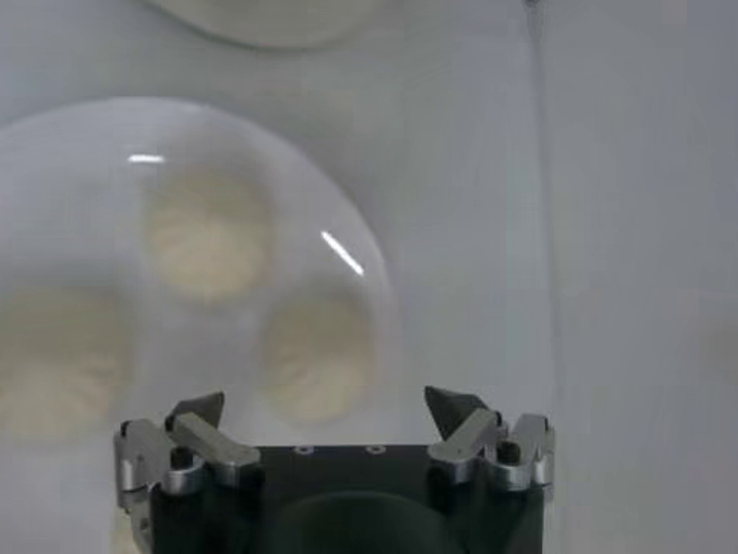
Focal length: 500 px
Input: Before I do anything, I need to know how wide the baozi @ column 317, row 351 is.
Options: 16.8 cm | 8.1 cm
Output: 8.1 cm
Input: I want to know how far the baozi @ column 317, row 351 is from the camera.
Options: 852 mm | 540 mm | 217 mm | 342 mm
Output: 342 mm
